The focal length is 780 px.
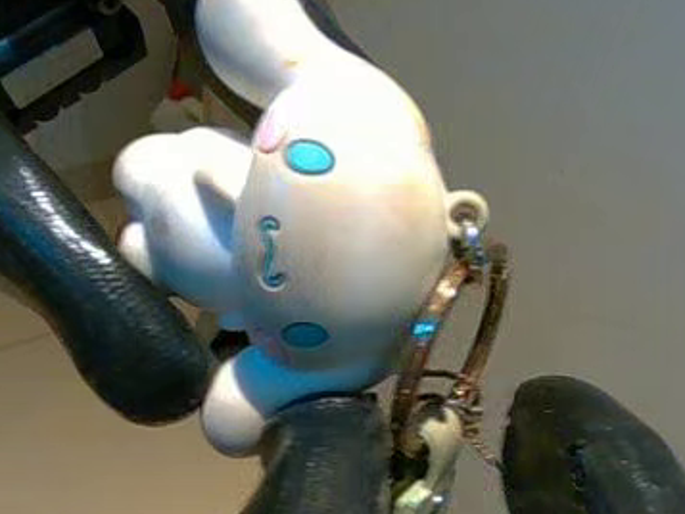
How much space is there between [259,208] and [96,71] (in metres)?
0.089

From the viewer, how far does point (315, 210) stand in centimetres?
9.0

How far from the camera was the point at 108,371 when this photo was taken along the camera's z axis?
0.101 meters

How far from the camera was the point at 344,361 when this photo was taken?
0.314ft

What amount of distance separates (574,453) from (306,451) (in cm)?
2.7

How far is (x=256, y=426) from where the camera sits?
0.321 ft

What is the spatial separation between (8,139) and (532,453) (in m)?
0.085

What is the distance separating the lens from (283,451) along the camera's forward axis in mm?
81

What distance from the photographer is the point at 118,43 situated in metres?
0.163

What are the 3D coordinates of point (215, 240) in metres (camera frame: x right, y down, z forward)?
(-0.017, -0.002, 0.107)

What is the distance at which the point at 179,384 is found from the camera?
0.100 meters

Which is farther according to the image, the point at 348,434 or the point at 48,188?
the point at 48,188

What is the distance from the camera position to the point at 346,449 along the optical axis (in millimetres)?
79

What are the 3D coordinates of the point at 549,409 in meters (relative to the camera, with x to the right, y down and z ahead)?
(0.023, 0.017, 0.082)

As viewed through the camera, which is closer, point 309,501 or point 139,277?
point 309,501

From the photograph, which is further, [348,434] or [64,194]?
[64,194]

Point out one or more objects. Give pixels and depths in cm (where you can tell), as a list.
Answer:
- key ring (457,327)
- charm (288,234): 9.1 cm

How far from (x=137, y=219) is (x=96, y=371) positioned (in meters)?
0.025
